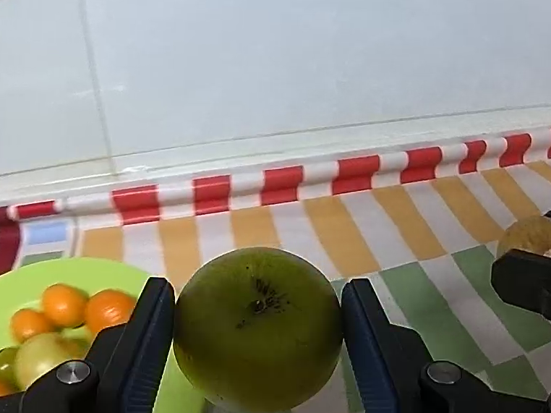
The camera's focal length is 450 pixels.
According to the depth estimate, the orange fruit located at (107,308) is 11 inches from the camera.
